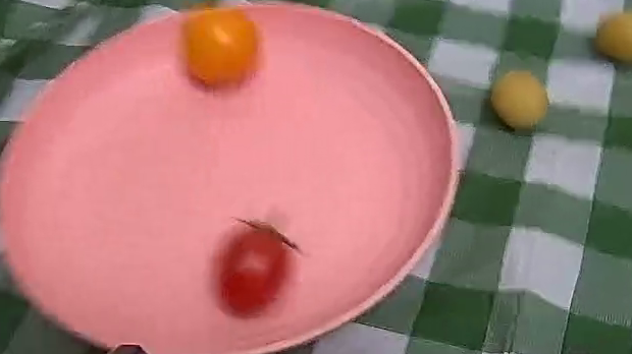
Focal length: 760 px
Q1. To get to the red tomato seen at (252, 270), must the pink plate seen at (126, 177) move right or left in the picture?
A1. right

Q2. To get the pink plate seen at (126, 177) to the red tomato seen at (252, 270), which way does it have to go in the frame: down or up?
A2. down

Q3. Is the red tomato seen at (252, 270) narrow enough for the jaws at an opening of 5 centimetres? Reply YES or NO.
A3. YES

